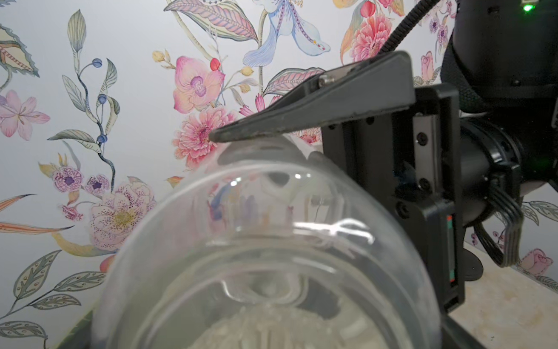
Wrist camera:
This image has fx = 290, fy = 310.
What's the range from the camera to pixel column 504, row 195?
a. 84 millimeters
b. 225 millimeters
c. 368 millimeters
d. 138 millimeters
d
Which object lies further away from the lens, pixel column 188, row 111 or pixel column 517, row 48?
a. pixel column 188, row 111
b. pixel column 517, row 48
a
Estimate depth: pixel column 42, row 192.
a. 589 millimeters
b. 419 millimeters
b
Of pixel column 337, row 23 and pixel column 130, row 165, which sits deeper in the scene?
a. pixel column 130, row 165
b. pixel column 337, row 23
b
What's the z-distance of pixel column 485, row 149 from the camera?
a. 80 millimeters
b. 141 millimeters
b
